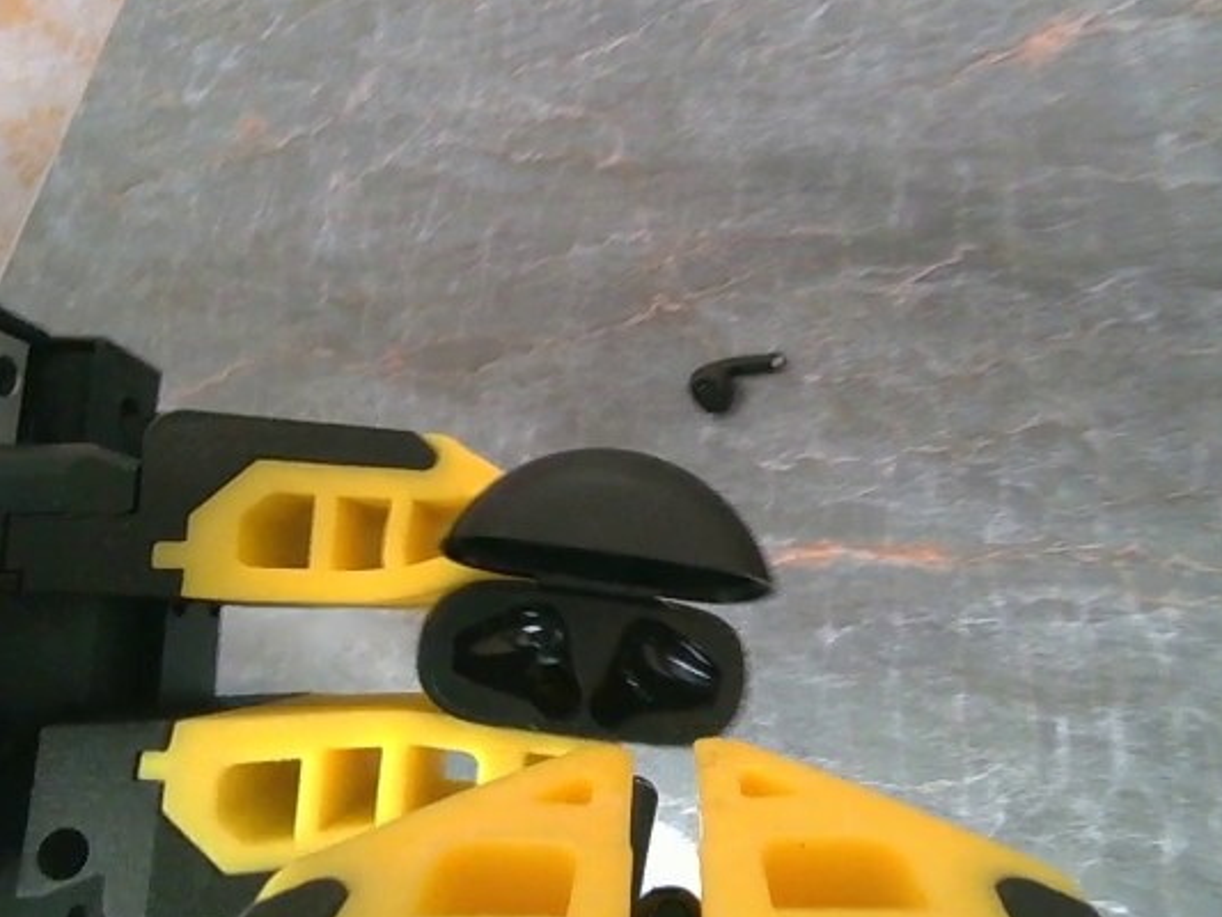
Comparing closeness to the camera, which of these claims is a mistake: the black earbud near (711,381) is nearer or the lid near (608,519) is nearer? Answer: the black earbud is nearer
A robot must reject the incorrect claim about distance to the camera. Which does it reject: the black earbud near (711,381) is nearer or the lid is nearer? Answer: the black earbud is nearer
